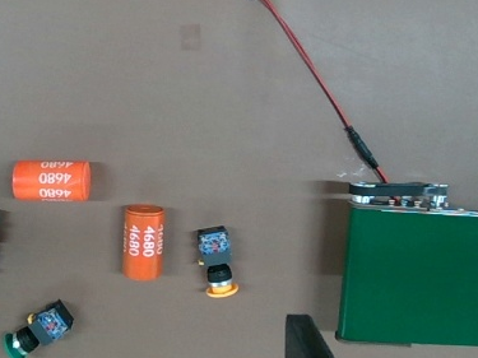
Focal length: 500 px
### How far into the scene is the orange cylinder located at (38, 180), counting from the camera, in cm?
Approx. 54.8 centimetres

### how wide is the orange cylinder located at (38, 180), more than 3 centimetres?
Yes

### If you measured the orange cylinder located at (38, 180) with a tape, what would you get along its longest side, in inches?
Approx. 3.4 inches

